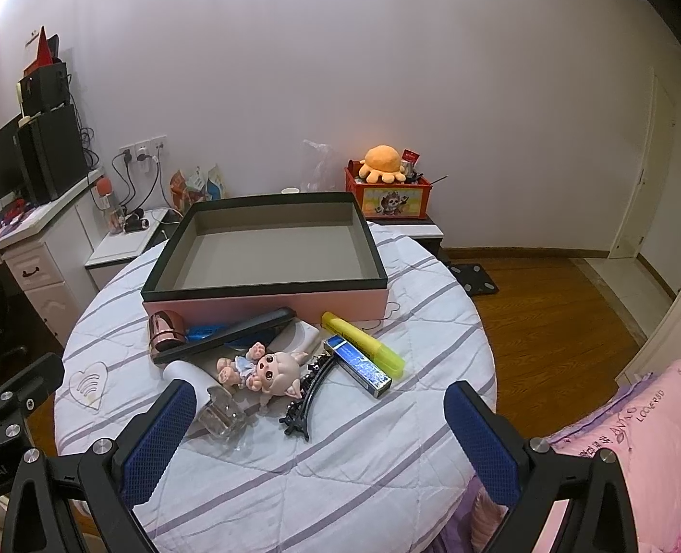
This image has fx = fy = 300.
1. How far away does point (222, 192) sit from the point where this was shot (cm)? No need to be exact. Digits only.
116
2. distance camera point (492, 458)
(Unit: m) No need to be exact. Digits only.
0.07
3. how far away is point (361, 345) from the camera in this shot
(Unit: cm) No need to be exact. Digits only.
29
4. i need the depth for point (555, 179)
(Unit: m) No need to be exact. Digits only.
1.48
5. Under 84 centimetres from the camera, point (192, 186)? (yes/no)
No
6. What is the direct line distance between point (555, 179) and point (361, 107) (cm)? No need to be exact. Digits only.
135
